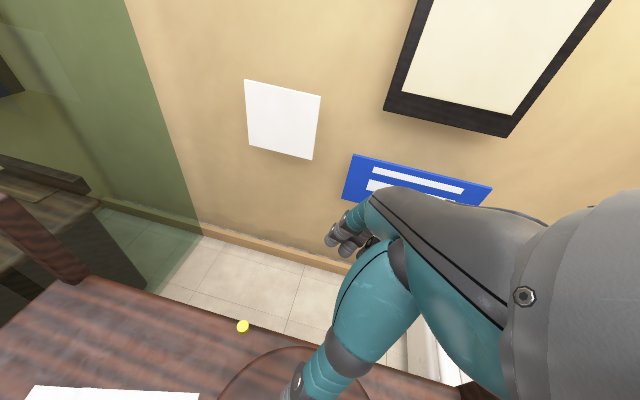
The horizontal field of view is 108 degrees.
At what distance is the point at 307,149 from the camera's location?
1.019m

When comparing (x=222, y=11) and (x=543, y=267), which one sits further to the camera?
(x=222, y=11)

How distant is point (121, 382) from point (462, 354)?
75.3 cm

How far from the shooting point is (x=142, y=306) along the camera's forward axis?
630mm

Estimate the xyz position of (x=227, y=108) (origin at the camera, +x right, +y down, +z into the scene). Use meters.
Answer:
(-0.446, -0.441, 1.129)

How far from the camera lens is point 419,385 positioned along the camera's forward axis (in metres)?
0.587

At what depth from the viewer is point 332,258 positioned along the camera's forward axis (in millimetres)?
1750

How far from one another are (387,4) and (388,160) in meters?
0.581

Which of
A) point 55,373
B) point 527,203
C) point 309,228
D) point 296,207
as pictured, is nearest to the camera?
point 55,373

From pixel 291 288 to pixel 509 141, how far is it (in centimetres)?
138.9

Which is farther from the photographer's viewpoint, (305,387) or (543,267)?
(305,387)

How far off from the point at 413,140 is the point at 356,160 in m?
0.271

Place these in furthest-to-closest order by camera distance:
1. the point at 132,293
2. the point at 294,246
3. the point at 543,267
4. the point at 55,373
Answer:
the point at 294,246 → the point at 132,293 → the point at 55,373 → the point at 543,267

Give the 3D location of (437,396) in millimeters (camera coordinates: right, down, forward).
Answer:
(289, 483, 576)

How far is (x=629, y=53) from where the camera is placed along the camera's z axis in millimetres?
702

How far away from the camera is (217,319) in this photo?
632 mm

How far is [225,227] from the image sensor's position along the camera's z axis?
1.806 metres

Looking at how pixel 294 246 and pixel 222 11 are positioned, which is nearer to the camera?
pixel 222 11

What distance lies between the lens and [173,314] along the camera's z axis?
2.054 feet

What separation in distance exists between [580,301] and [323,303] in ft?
5.262

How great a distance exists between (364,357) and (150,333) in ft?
2.369

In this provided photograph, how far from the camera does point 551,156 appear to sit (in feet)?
3.082

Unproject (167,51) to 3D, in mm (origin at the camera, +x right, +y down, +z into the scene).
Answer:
(-660, -643, 1014)
